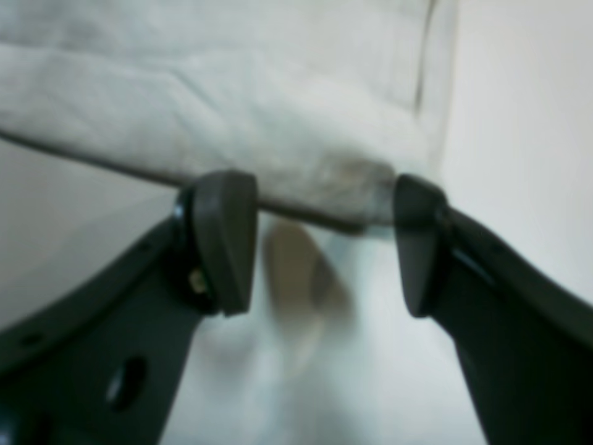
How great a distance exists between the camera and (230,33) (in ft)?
0.419

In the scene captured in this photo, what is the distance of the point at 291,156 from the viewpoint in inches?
4.99

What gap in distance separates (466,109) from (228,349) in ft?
0.427

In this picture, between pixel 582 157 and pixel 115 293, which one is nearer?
pixel 115 293

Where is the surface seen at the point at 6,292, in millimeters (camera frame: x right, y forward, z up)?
(-106, 132, -26)

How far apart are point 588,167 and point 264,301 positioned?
138 millimetres

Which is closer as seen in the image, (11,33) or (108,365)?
(108,365)

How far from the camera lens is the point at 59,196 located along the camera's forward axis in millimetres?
131

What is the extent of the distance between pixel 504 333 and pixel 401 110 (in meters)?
0.091

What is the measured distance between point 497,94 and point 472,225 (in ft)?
0.253

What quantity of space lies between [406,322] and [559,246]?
68mm

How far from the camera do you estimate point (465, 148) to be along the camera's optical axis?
12.6cm

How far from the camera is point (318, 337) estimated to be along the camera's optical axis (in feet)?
0.424

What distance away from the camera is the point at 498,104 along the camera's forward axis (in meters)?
0.126

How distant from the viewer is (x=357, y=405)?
13.0 cm

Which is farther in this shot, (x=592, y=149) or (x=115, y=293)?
(x=592, y=149)

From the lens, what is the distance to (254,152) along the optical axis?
0.419ft

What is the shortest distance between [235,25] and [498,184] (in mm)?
117

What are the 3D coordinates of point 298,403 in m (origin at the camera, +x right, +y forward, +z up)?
(0.001, 0.131, -0.070)

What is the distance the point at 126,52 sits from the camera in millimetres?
129

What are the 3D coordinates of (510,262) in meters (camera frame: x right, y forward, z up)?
(0.045, 0.068, -0.009)
